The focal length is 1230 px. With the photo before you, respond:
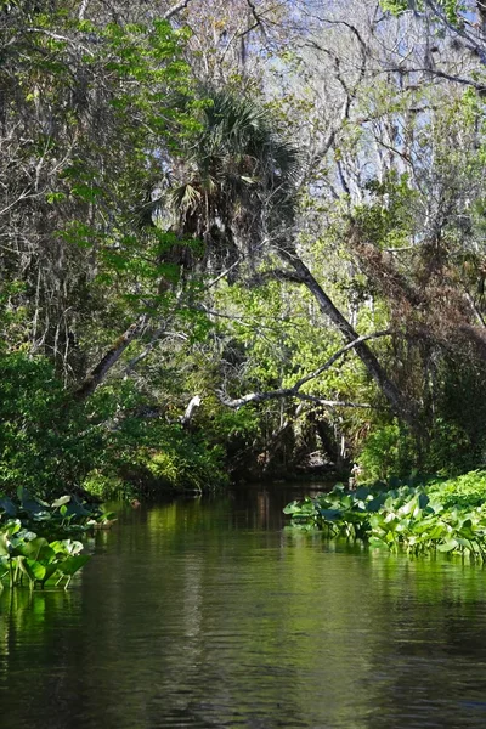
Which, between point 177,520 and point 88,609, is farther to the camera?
point 177,520

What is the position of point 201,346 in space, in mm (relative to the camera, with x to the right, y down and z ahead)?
(-1006, -423, 29531)

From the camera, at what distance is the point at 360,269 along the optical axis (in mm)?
26391

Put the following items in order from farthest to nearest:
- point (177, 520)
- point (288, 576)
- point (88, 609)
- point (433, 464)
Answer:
point (433, 464) > point (177, 520) > point (288, 576) > point (88, 609)

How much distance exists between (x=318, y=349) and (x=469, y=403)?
763 centimetres

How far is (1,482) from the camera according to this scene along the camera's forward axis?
58.4ft

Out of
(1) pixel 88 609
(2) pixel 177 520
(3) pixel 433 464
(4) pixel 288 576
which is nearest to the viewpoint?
(1) pixel 88 609

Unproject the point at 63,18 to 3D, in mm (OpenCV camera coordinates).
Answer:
(-2543, -4904, 17453)

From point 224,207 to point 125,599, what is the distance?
13.6 meters

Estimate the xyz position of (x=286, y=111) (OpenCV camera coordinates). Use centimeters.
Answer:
(94, -552, 2680)

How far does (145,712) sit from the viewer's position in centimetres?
693

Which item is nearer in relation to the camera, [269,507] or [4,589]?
[4,589]

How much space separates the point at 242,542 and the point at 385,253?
10.7 metres

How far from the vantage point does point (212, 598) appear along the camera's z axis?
11312mm

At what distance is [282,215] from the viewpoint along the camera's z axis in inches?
965

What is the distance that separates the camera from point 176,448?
28234mm

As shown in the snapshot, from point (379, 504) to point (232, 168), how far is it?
8519mm

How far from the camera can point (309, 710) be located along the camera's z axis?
6.97m

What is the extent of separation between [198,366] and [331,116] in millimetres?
7073

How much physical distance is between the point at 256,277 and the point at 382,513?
9613mm

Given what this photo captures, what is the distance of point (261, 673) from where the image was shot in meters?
7.96

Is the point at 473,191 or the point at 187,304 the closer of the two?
the point at 187,304

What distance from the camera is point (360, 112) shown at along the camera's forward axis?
3058 cm
